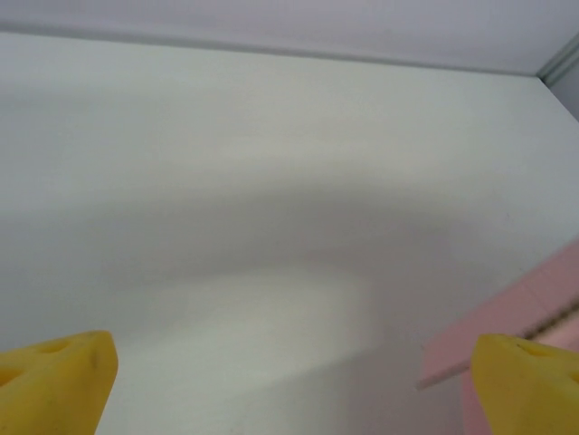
Operator: how far away is the spot at (576, 123) from the camera in this shot
(A) 160.8 cm
(B) 99.6 cm
(C) 61.6 cm
(D) 38.2 cm
Robot: (C) 61.6 cm
Operator: Give me the range from the camera to the spot at (146, 239).
(A) 26.5 cm
(B) 109.7 cm
(C) 53.9 cm
Robot: (A) 26.5 cm
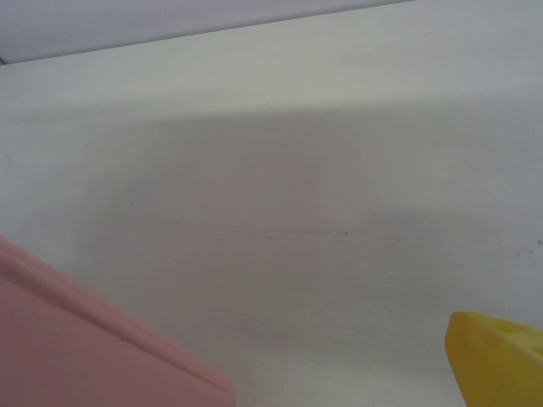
Operator: how far away is the spot at (418, 340) from the camera in this shot
(A) 82.9 cm
(B) 18.0 cm
(C) 38.6 cm
Robot: (B) 18.0 cm
Operator: Give me the range from the camera to the spot at (366, 307).
(A) 19.6 cm
(B) 4.6 cm
(C) 40.4 cm
(D) 9.5 cm
Robot: (A) 19.6 cm
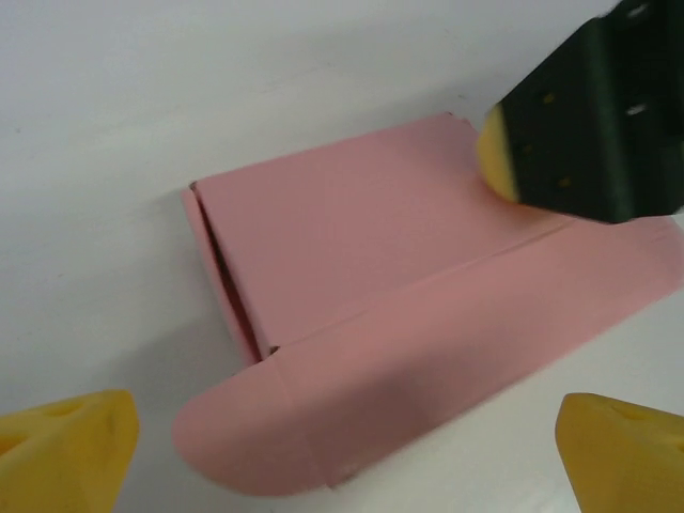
Operator: how far away is the spot at (590, 192) from the camera in this shot
(A) 19.4 cm
(B) 29.9 cm
(C) 12.6 cm
Robot: (C) 12.6 cm
Operator: Give me the range from the camera to the spot at (92, 361).
(A) 18.0 cm
(B) 9.7 cm
(C) 33.4 cm
(D) 5.2 cm
Robot: (A) 18.0 cm
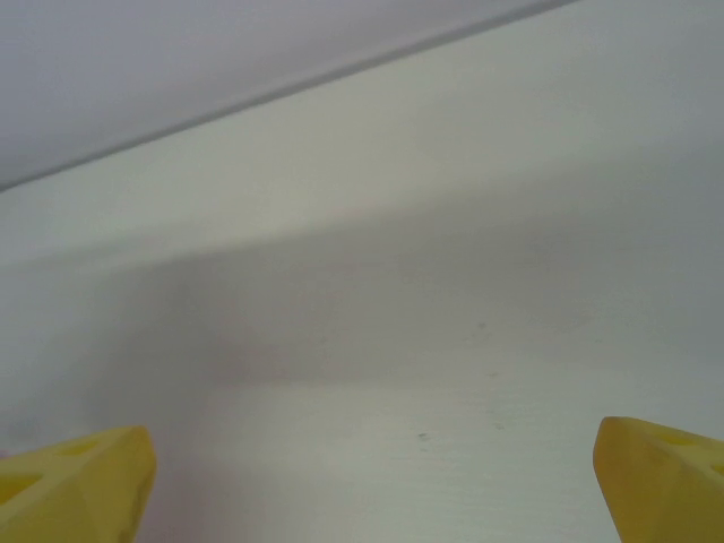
Operator: how far away is the spot at (241, 491) from the camera in this shot
(A) 55.3 cm
(B) 14.5 cm
(C) 28.3 cm
(D) 7.4 cm
Robot: (C) 28.3 cm
Operator: Give me the range from the camera to the spot at (358, 327).
(A) 53.3 cm
(B) 30.2 cm
Robot: (B) 30.2 cm
